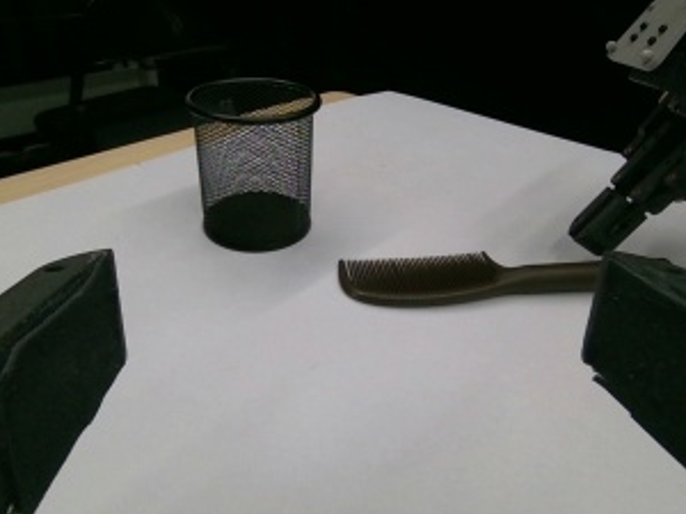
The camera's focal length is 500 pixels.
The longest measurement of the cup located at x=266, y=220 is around 13 cm.
